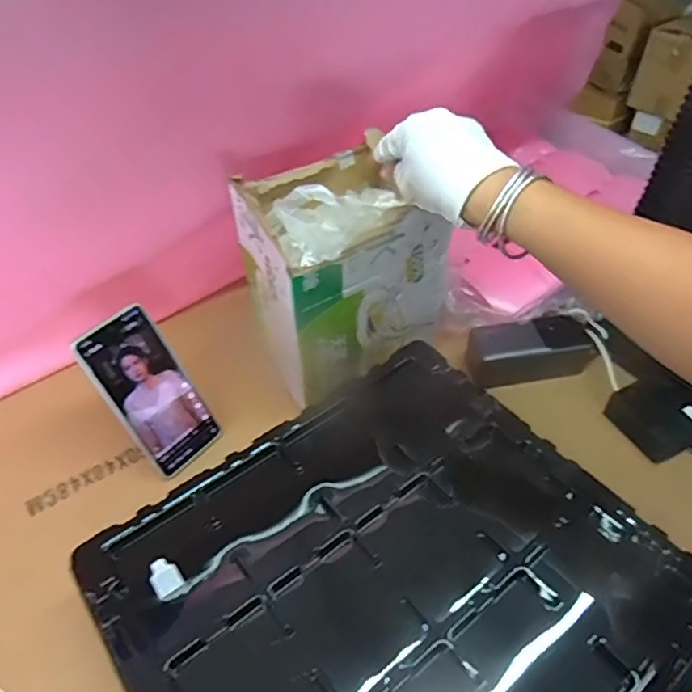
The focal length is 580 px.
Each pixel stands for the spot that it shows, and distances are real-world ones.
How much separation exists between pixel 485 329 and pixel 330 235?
211 mm

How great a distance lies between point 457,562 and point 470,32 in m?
0.67

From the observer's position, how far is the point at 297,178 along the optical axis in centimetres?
59.2

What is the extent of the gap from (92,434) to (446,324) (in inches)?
18.40

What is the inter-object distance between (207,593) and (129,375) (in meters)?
0.22

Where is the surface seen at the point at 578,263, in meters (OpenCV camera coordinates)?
(0.165, -0.059, 0.409)

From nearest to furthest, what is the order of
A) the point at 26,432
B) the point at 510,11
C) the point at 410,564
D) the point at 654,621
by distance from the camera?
the point at 654,621, the point at 410,564, the point at 26,432, the point at 510,11

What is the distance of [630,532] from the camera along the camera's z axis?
1.491 ft

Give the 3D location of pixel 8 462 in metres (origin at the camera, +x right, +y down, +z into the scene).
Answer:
(-0.400, 0.137, 0.683)

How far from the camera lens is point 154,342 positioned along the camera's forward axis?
1.883ft

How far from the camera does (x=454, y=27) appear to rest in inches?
30.23

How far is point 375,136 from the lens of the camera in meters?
0.61

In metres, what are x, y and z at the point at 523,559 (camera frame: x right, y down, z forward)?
(0.134, 0.161, 0.436)

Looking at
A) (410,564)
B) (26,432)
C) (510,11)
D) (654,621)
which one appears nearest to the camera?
(654,621)

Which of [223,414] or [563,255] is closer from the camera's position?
[563,255]

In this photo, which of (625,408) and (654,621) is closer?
(654,621)

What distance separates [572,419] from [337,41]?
52.9cm

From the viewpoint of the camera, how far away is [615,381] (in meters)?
0.62

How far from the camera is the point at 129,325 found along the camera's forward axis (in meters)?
0.56

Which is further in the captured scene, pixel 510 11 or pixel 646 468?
pixel 510 11

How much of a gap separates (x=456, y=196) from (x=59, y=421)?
57.0cm

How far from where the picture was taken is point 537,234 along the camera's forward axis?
414mm

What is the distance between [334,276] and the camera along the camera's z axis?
0.52 metres
